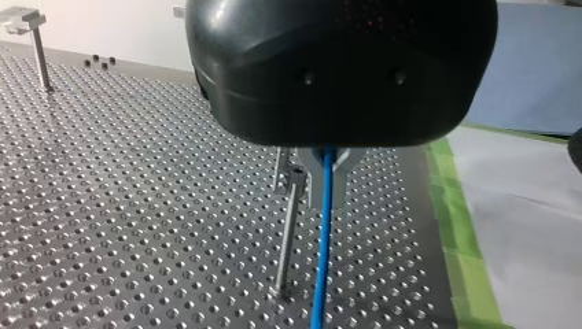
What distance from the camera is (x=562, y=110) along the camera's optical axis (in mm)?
776

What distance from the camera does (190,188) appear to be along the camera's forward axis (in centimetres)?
46.0

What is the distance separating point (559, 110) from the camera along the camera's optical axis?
77.6cm

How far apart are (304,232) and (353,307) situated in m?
0.10

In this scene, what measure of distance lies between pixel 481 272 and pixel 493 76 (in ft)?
1.81

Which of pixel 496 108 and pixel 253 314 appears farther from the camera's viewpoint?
pixel 496 108

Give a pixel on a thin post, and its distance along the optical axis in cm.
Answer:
(288, 233), 31.9 cm

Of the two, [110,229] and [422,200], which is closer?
[110,229]

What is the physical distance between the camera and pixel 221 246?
0.40m

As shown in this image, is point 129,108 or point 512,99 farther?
point 512,99

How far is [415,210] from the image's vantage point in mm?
484

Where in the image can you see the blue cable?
(321,274)

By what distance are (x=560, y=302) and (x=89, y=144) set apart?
537 mm

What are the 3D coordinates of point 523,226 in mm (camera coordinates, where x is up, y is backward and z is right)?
(-59, -499, 271)

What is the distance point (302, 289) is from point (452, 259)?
6.43 inches

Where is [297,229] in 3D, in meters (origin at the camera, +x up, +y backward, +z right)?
(-0.054, -0.428, 0.001)

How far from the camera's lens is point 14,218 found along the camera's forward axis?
387 mm

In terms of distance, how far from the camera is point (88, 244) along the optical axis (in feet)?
1.22

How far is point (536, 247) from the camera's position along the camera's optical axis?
467 millimetres
